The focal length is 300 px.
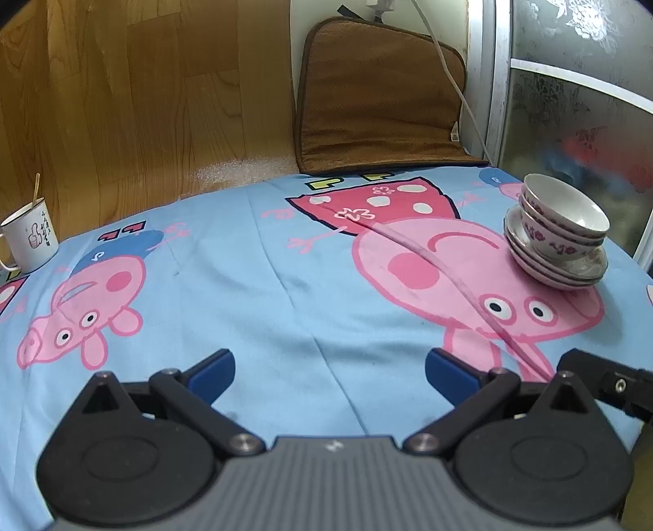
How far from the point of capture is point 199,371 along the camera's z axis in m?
0.103

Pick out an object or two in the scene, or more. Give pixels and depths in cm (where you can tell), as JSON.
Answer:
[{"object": "tablecloth", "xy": [261, 261], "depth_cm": 25.9}, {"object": "mug", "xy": [28, 235]}]

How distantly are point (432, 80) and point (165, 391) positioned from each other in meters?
0.658

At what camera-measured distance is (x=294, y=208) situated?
0.349 m

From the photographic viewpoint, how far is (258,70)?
397 millimetres

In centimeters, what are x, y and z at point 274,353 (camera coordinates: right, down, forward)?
(-3.7, 4.5, 18.1)

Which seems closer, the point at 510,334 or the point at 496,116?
the point at 510,334

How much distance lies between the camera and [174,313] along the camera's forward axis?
20.9 centimetres

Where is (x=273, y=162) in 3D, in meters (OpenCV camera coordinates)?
(-0.105, -0.202, 0.490)

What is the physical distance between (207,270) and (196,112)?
1.042 ft

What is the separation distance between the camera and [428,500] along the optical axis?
0.127 ft

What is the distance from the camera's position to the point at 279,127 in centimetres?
47.4

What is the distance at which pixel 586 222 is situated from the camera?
20.2 cm

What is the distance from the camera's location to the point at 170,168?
42.6 centimetres

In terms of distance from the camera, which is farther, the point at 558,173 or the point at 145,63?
the point at 558,173

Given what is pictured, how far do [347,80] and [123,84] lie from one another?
0.376 m

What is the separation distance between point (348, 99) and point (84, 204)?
0.492 metres

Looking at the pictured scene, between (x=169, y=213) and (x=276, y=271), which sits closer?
(x=276, y=271)
